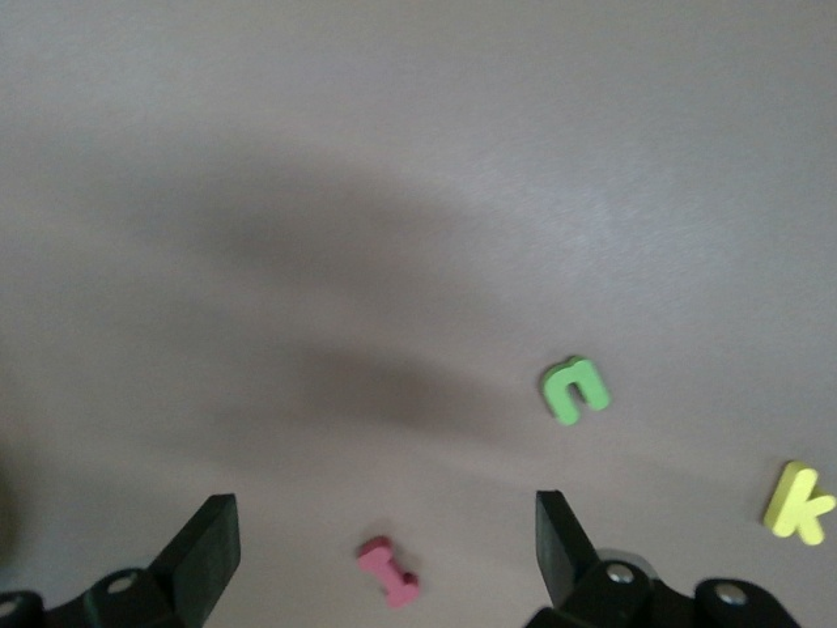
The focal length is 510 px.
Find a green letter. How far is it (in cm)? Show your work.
Location: (560, 389)
Edges: (547, 403), (599, 377)
Size in pixels = sqrt((599 - 547)^2 + (403 - 377)^2) = 58 px
Real size ≈ 2.5 cm
Distance from the camera = focal length * real size / size in pixels = 510 * 2.5 / 58 = 22.0 cm
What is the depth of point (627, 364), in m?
0.219
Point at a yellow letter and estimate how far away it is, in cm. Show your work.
Location: (797, 503)
Edges: (789, 537), (815, 470)
Size in pixels = sqrt((815 - 789)^2 + (537 - 470)^2) = 72 px
Real size ≈ 3.3 cm
Distance from the camera = focal length * real size / size in pixels = 510 * 3.3 / 72 = 23.4 cm
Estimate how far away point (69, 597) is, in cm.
25.2
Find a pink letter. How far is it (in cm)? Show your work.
Location: (389, 573)
Edges: (367, 542), (410, 601)
Size in pixels = sqrt((410 - 367)^2 + (601 - 542)^2) = 73 px
Real size ≈ 3.5 cm
Distance from the camera = focal length * real size / size in pixels = 510 * 3.5 / 73 = 24.5 cm
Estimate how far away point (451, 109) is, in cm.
20.3
